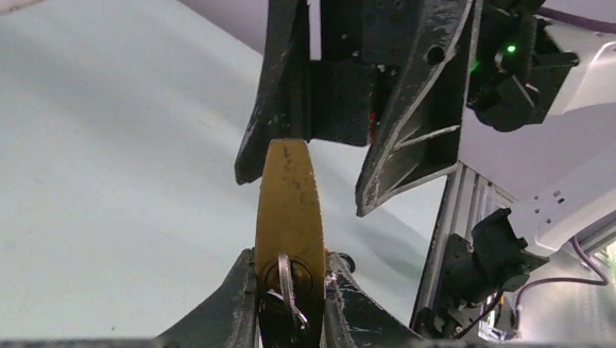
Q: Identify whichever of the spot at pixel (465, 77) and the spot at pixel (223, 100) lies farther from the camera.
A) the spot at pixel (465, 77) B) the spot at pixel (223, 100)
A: B)
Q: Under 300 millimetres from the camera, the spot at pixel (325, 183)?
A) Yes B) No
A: B)
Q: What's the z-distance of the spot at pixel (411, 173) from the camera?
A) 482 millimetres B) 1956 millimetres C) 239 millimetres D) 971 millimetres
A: C)
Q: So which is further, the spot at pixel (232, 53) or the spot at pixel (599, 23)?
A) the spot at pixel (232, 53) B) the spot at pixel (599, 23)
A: A)
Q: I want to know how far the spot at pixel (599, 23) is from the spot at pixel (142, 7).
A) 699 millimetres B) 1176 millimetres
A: A)
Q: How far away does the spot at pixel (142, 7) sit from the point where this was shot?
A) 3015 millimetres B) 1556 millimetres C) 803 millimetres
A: C)
